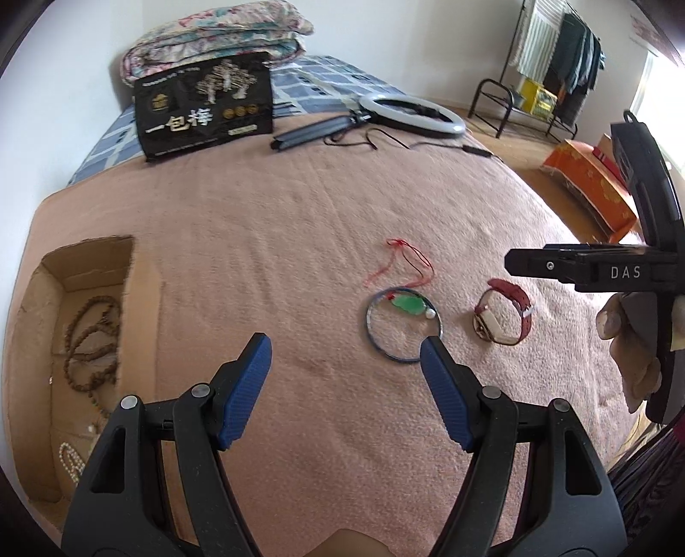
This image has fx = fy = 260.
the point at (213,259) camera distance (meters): 0.240
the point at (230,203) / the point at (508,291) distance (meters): 0.306
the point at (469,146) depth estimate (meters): 0.452
